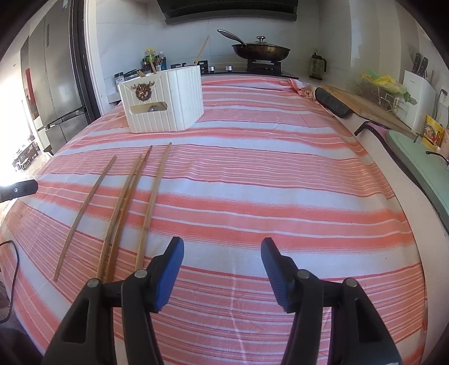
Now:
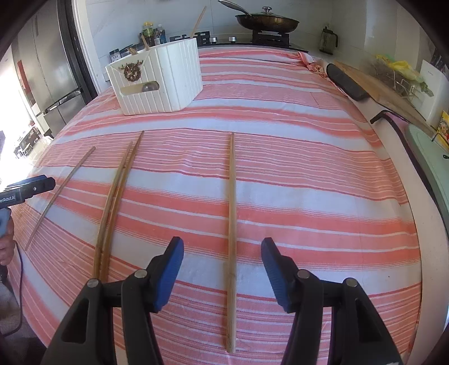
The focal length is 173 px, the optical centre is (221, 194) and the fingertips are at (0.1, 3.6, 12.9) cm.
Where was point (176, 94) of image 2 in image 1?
[181, 115]
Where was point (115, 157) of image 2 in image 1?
[124, 166]
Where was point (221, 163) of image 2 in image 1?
[223, 171]
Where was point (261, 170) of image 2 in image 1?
[257, 176]
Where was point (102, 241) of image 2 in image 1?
[111, 235]
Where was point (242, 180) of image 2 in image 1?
[242, 183]
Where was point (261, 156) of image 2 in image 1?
[257, 165]
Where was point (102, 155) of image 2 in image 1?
[110, 165]
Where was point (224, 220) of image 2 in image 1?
[226, 214]
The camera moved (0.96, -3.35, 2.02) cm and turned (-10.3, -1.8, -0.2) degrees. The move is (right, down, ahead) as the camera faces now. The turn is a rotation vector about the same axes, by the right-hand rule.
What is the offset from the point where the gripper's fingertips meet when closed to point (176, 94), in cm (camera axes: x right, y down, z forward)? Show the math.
In image 1: (181, 115)
Lens distortion: too large to triangulate
Estimated depth ≈ 24.7 cm
Right of the camera ≈ -7.6 cm
Down from the camera ≈ -16.7 cm
Offset = (right, down, depth) - fingertips = (-7.6, -16.7, 24.7) - (0.1, 3.6, 12.9) = (-7.7, -20.3, 11.8) cm
Would the fingertips close on that exact spot? no
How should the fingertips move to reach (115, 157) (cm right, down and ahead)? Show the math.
In image 1: (124, 166)
Lens distortion: too large to triangulate
Estimated depth ≈ 21.7 cm
Right of the camera ≈ -15.8 cm
Down from the camera ≈ -5.4 cm
Offset = (right, down, depth) - fingertips = (-15.8, -5.4, 21.7) - (0.1, 3.6, 12.9) = (-15.9, -9.0, 8.8) cm
Would the fingertips close on that exact spot? no
